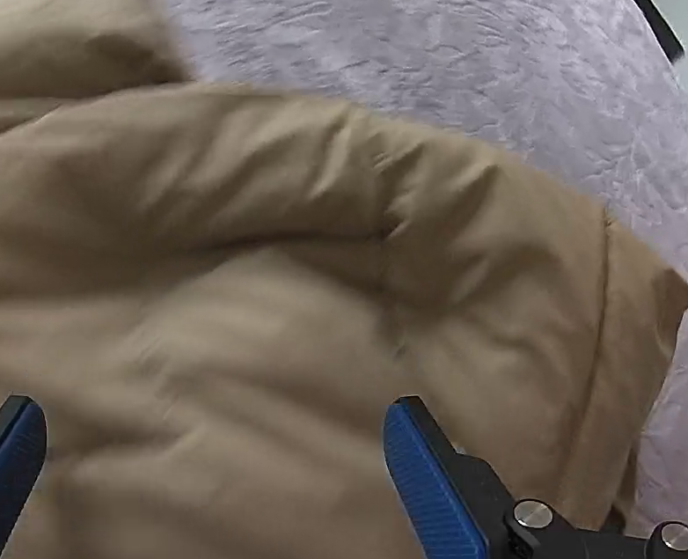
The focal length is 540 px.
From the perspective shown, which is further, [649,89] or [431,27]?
[649,89]

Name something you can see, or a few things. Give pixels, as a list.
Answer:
- tan puffer jacket (255,293)

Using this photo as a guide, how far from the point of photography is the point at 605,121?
1.289 feet

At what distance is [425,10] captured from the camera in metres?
0.375

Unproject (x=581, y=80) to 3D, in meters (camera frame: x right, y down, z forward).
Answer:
(0.204, -0.157, 0.404)

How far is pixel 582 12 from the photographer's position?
1.435 ft

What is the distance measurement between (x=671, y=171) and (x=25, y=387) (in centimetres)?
47.3

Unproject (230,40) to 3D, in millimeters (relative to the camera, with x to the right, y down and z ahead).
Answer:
(-65, -146, 309)

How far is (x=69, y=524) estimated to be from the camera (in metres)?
0.148

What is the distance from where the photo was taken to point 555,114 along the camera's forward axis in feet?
1.254

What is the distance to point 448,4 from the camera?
38.5 centimetres

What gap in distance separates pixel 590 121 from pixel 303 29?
0.760 feet

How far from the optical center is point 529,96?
1.249 feet

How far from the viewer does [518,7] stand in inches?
16.23

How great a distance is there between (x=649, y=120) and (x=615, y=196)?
114mm

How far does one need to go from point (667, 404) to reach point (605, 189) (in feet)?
0.520
